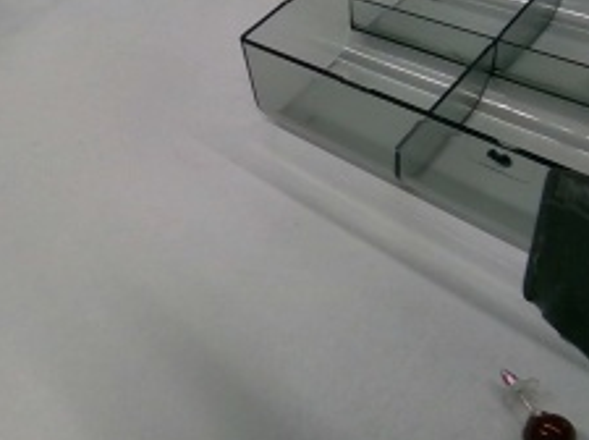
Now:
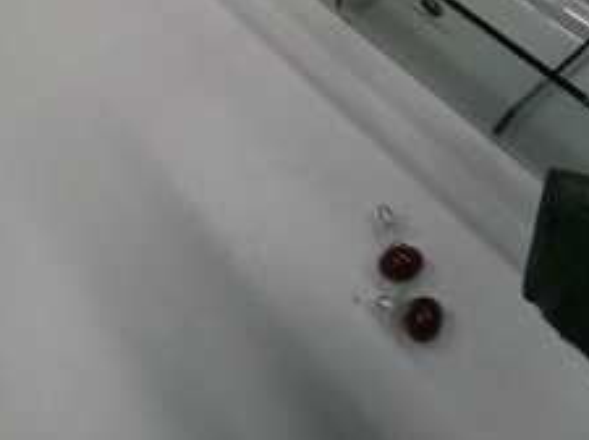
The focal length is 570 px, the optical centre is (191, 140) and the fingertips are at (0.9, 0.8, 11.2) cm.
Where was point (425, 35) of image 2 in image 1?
[489, 192]
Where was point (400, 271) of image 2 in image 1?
out of view
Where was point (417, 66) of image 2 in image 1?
[490, 222]
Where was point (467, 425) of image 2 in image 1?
out of view
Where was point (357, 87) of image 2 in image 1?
[433, 252]
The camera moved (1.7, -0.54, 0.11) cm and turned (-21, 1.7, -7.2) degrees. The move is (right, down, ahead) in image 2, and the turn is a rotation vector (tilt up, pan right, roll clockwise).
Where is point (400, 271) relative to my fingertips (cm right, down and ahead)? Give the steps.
Same point in image 1: out of view, so can't triangulate
Estimated depth ≈ 14.7 cm
Right of the camera = (x - centre x) × depth / focal length = (400 - 191) × 14.7 / 570 = 5.4 cm
Down from the camera = (y - centre y) × depth / focal length = (271 - 140) × 14.7 / 570 = 3.4 cm
Offset = (right, down, depth) - fingertips = (5.4, 3.4, 14.7) - (0.9, 0.8, 11.2) = (4.5, 2.6, 3.5) cm
Between the fingers? no
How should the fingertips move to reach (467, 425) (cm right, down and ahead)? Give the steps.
Same point in image 1: out of view, so can't triangulate
Estimated depth ≈ 13.5 cm
Right of the camera = (x - centre x) × depth / focal length = (467 - 191) × 13.5 / 570 = 6.5 cm
Down from the camera = (y - centre y) × depth / focal length = (425 - 140) × 13.5 / 570 = 6.8 cm
Offset = (right, down, depth) - fingertips = (6.5, 6.8, 13.5) - (0.9, 0.8, 11.2) = (5.6, 6.0, 2.3) cm
Between the fingers? no
